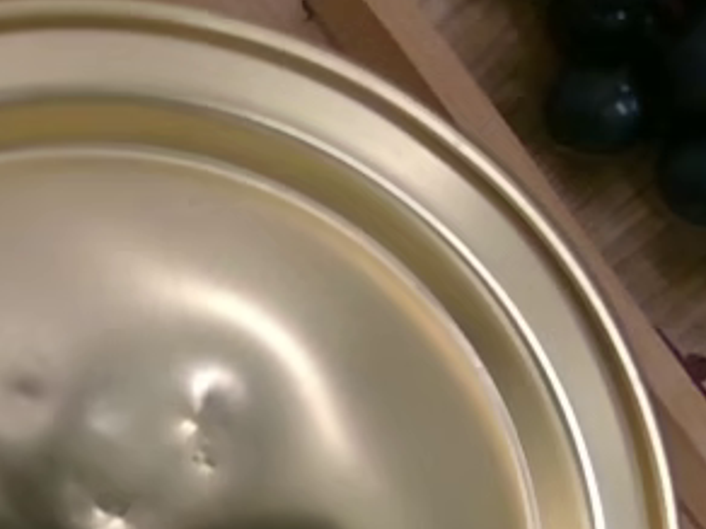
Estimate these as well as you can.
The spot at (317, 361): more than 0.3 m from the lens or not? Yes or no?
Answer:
no
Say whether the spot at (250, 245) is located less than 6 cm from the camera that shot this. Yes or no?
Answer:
no
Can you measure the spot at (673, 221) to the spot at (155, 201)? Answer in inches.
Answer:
The distance of the spot at (673, 221) from the spot at (155, 201) is about 5.2 in.
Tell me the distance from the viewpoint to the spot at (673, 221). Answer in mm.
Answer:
The spot at (673, 221) lies at roughly 220 mm from the camera.
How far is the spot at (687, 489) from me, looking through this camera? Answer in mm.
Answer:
Measured from the camera, the spot at (687, 489) is 222 mm away.
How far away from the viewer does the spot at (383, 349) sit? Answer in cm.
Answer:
The spot at (383, 349) has a depth from the camera of 13.7 cm.
